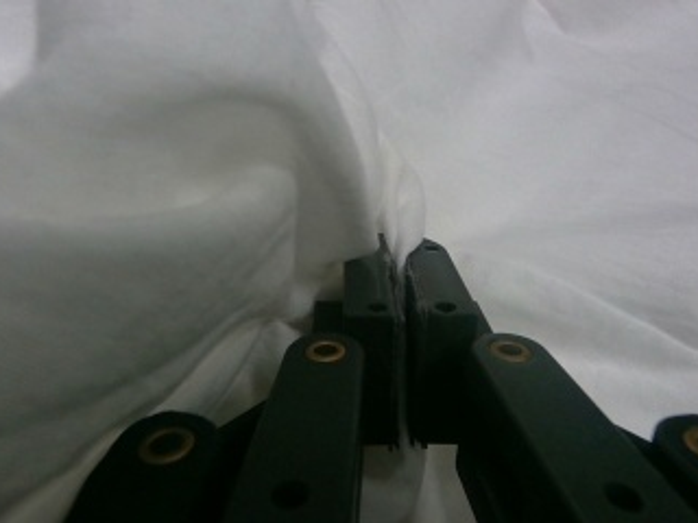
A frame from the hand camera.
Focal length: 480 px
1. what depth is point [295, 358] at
7.2 cm.
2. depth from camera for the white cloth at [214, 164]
13.1 cm.
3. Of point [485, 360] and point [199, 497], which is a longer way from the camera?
Point [485, 360].
